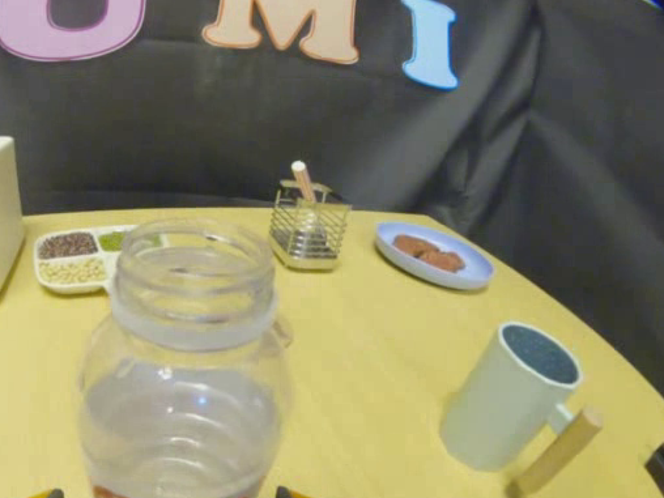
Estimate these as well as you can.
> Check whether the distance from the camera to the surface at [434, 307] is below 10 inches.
no
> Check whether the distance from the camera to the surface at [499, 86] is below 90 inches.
yes
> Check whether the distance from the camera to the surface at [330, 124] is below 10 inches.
no
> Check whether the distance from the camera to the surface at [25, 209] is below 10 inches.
no
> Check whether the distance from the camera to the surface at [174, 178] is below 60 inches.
yes
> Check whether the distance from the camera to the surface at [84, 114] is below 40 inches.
yes
